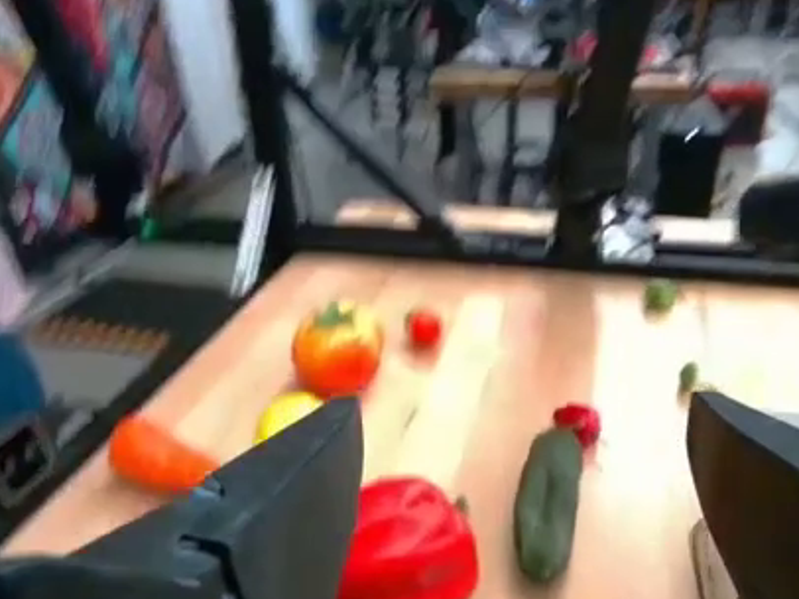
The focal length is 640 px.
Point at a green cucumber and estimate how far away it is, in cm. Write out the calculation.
Position in the image: (546, 505)
Edge pixels: (517, 501), (575, 509)
Size in the image = √((575 - 517)² + (509 - 501)²) = 59 px
Actual size ≈ 3.8 cm
Distance from the camera = focal length × actual size / size in the image = 640 × 3.8 / 59 = 41.2 cm
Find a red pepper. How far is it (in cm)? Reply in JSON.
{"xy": [410, 574], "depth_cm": 33.0}
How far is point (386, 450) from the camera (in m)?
0.491
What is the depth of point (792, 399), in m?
0.537
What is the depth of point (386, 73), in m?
2.438
